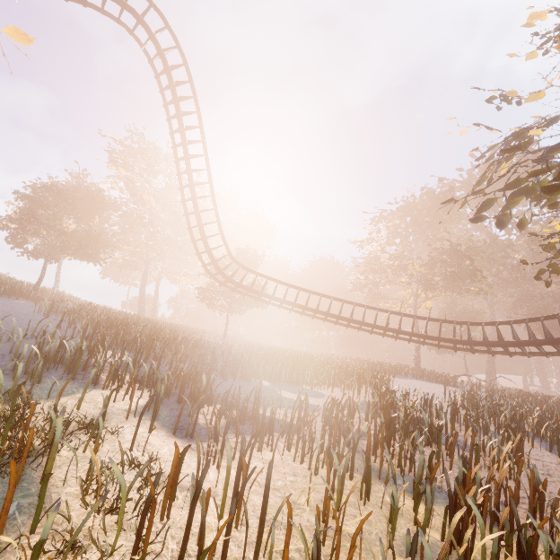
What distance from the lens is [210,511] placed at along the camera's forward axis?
4477 millimetres

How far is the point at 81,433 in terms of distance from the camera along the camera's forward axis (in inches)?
231

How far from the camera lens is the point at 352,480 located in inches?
249

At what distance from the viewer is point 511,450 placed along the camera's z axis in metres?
9.49

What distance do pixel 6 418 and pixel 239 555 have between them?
504cm

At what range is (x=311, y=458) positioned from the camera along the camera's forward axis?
252 inches

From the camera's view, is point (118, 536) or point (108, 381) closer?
point (118, 536)

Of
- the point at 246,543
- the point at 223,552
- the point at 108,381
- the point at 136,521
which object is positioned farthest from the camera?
the point at 108,381

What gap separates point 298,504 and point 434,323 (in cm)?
4990

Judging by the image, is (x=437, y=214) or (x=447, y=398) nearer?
(x=447, y=398)

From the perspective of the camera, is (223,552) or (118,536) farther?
(118,536)

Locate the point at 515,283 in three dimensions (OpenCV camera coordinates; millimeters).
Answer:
(34868, 451, 42771)

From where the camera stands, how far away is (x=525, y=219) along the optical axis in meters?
9.71

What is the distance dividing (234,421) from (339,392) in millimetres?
10405

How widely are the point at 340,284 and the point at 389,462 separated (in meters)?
74.0

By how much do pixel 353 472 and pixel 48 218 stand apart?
3067cm

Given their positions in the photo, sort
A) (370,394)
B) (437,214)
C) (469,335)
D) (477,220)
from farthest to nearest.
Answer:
1. (437,214)
2. (469,335)
3. (370,394)
4. (477,220)

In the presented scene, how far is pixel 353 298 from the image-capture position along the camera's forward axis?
2974 inches

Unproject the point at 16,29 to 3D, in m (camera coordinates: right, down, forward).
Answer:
(-4.85, -4.61, 5.22)

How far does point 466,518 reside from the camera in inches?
167

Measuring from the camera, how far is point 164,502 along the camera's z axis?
4111 millimetres

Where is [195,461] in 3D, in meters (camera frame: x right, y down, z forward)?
(-1.71, 3.66, 5.79)

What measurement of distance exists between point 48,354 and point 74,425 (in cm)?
496
